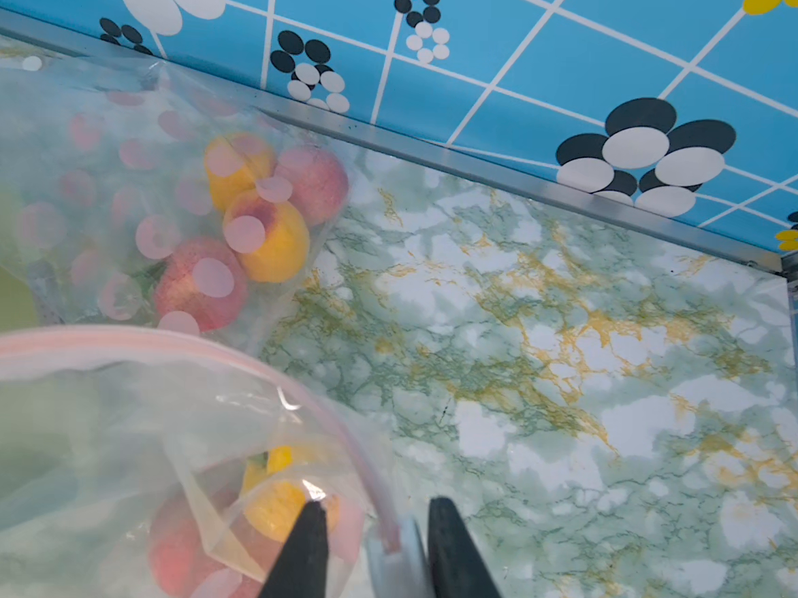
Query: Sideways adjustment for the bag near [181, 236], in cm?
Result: 12.9 cm to the left
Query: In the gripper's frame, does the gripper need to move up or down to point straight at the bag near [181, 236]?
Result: down
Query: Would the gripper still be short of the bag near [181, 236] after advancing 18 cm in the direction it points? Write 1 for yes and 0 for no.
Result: 1
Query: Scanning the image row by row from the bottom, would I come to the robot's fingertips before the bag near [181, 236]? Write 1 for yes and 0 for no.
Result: 1
